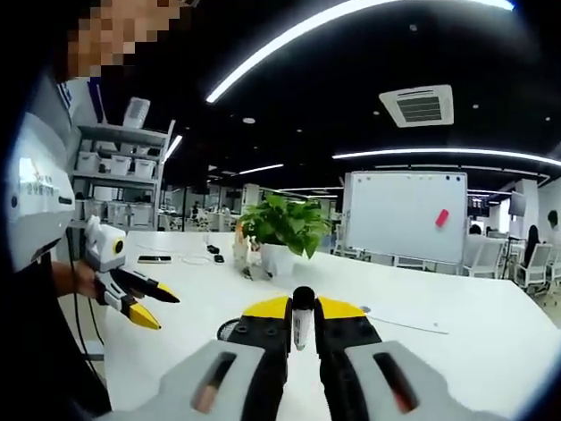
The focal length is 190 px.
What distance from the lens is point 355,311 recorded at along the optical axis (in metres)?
0.083

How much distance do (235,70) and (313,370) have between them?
8.479 ft

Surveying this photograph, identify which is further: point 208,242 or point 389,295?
point 208,242

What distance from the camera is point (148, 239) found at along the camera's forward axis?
43.74 inches

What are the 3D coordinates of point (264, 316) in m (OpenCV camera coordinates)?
(-0.009, 0.053, 0.084)

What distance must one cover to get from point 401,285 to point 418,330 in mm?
353

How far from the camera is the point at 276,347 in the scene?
0.201 feet

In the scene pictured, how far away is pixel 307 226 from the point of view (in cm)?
68.9

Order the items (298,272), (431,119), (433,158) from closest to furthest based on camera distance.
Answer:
(298,272), (431,119), (433,158)

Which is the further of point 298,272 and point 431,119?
point 431,119

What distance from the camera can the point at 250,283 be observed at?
63.5 centimetres

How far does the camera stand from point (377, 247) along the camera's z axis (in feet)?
4.016

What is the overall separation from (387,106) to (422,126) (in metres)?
1.056

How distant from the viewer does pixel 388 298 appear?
0.497 m

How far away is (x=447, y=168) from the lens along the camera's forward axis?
127.26 inches

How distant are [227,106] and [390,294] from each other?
3.535m

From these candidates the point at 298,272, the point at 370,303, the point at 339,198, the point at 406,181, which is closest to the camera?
the point at 370,303

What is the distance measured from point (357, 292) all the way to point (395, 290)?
0.159 meters

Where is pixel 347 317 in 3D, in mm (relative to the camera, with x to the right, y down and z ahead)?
(32, 54, 79)

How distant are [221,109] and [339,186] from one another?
137.96 inches

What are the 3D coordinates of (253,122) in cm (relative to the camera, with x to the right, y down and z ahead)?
(-57.0, -176.6, 345.9)

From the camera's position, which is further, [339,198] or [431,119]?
[339,198]

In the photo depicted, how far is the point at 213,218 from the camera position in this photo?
501.9 cm
